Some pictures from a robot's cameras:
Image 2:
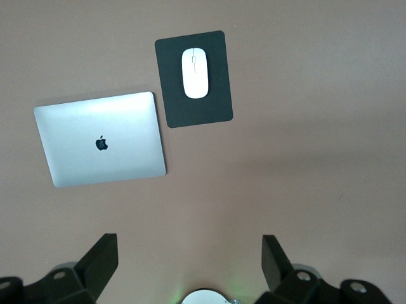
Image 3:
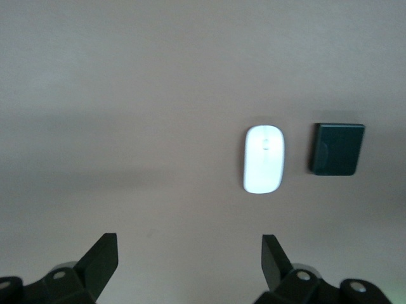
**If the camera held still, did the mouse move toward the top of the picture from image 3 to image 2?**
yes

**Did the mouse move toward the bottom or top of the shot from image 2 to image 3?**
bottom

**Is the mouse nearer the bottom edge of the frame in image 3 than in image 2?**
yes

